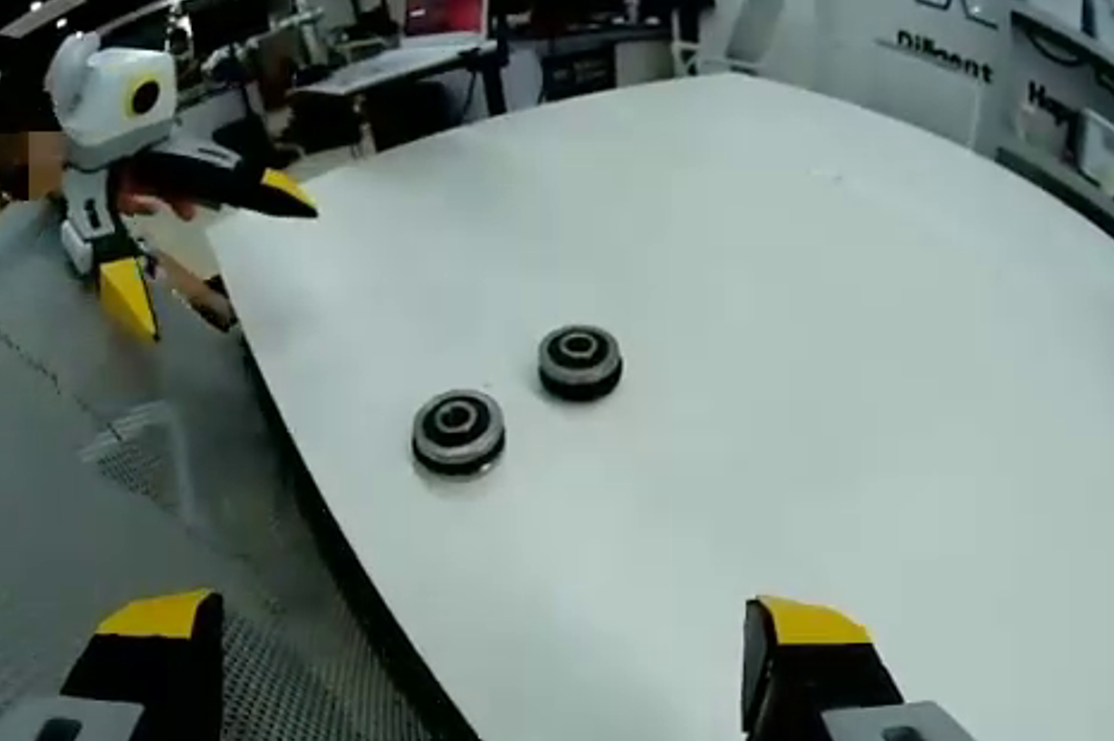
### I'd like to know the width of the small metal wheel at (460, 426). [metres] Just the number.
0.040

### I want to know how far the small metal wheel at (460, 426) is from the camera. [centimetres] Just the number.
21.6

